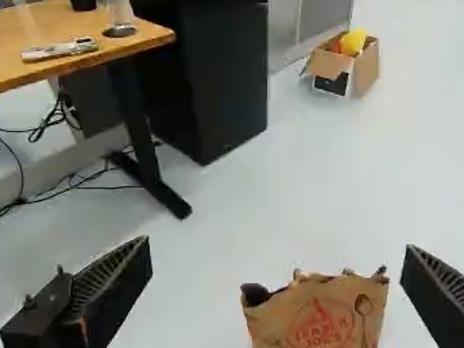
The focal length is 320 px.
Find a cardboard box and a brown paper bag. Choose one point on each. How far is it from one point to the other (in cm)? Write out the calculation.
Cardboard box: at (345, 76), depth: about 197.4 cm
Brown paper bag: at (314, 329), depth: about 79.7 cm
Difference in the image plane: about 105.4 cm
Depth difference = 197.4 - 79.7 = 117.7 cm
Straight-line distance = sqrt(difference in the image plane^2 + depth difference^2) = sqrt(105.4^2 + 117.7^2) = 158.0 cm
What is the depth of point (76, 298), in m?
0.13
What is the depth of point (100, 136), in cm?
151.7
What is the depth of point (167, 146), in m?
1.68
